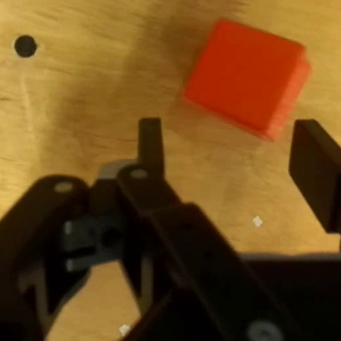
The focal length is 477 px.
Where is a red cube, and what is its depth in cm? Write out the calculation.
Position in the image: (248, 77)
Opposite edges: (200, 53), (297, 98)
Span in pixels = √((297 - 200)² + (98 - 53)²) = 107 px
True span ≈ 4.3 cm
Distance = focal length · true span / span in pixels = 477 · 4.3 / 107 = 19.2 cm
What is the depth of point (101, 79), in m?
0.209
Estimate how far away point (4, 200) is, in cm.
20.7
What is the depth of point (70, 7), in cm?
20.2
